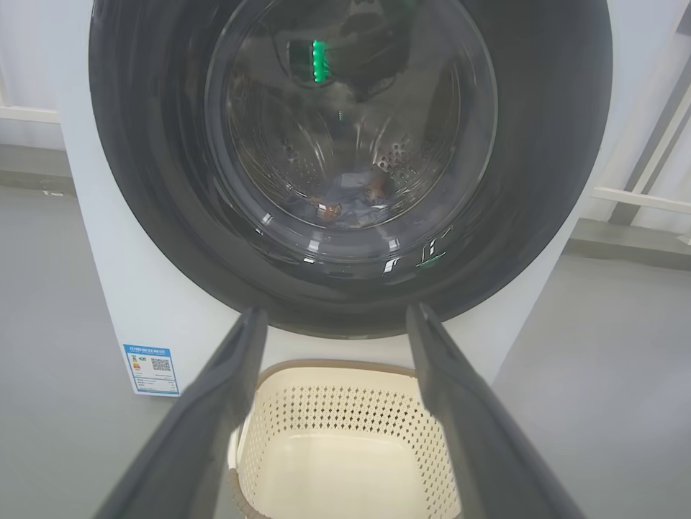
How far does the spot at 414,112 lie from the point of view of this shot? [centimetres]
around 36.8 centimetres
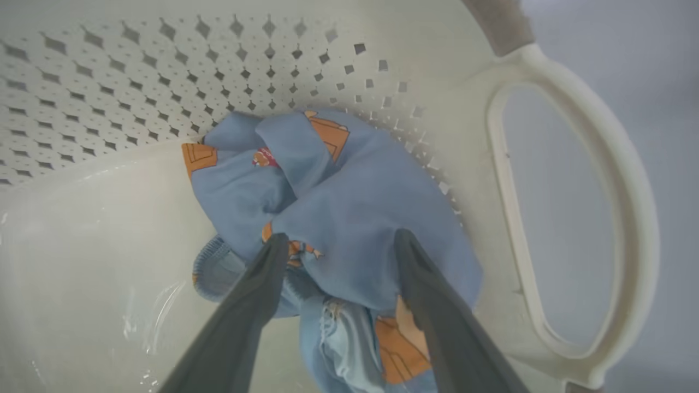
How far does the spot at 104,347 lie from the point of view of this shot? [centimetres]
around 20.0 centimetres
